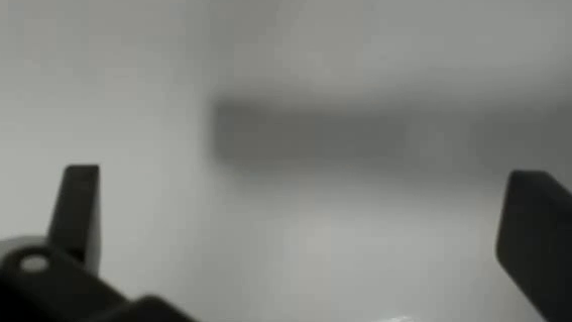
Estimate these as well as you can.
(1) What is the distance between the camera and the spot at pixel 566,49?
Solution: 22.8 cm.
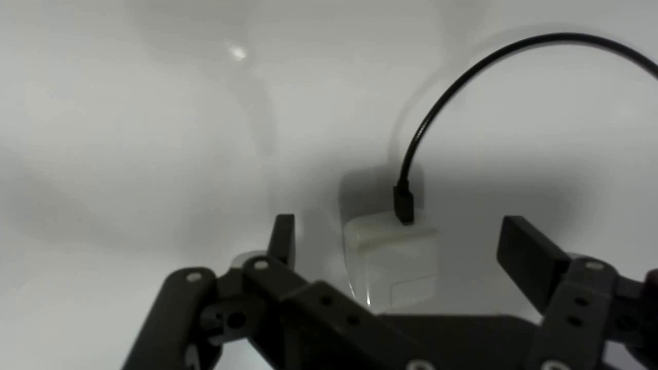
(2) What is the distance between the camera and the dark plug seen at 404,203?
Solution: 18.5 cm.
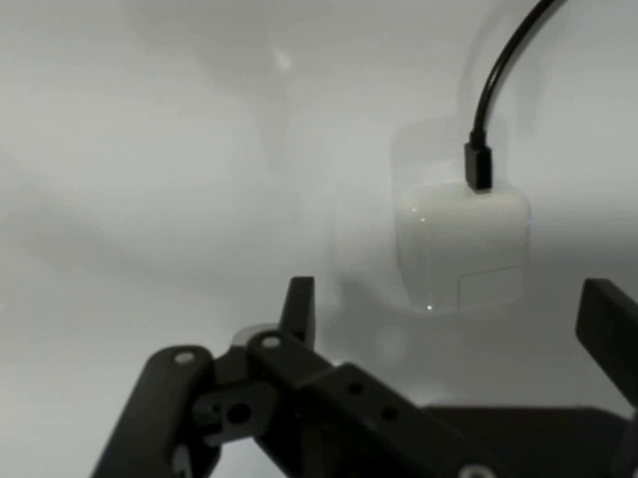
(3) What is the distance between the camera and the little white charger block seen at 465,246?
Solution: 17.1 cm.
